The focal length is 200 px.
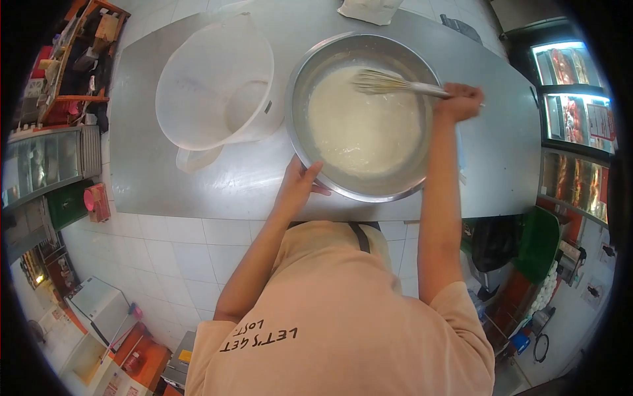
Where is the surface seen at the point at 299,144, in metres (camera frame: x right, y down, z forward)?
(-0.026, -0.106, 0.381)

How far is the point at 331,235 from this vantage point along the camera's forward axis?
46.9 centimetres

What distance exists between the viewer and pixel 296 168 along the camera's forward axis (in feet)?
1.207

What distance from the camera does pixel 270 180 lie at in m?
0.521

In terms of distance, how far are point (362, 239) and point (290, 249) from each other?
0.541ft

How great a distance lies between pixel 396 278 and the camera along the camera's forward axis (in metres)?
0.354

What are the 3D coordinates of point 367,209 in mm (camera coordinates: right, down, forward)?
(177, 31, 645)

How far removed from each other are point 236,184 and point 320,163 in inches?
10.49

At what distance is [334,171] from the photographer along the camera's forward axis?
484mm

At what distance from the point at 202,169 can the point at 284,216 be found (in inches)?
12.87

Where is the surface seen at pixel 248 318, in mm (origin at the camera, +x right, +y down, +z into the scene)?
(-90, 165, 235)

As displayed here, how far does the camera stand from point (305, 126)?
460 mm

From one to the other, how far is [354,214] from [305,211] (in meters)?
0.154

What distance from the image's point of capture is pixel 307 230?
0.506m

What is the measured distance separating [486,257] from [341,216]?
0.871m

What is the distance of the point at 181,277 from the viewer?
154.0cm

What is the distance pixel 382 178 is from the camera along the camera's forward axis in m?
0.493
